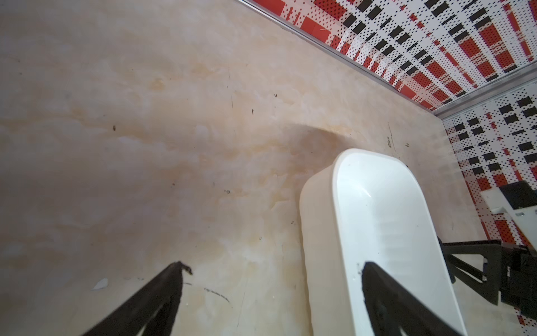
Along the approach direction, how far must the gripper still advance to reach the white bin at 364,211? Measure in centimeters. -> About 14.7 cm
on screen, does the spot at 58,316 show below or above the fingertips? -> Below
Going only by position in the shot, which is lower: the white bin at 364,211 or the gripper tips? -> The gripper tips
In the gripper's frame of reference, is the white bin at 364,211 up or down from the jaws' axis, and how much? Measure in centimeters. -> Down 8.5 cm
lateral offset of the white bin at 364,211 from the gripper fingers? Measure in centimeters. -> Right 13.5 cm
